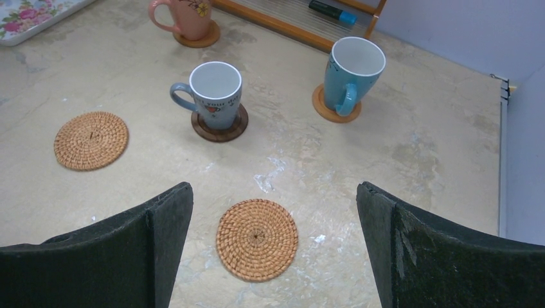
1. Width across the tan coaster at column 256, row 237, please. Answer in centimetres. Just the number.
10.6
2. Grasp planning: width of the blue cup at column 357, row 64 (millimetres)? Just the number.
73
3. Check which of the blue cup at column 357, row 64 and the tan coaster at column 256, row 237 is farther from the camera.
blue cup
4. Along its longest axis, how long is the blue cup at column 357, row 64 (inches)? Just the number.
4.6
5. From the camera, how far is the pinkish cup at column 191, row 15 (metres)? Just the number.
0.468
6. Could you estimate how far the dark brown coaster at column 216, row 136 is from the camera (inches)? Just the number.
16.9
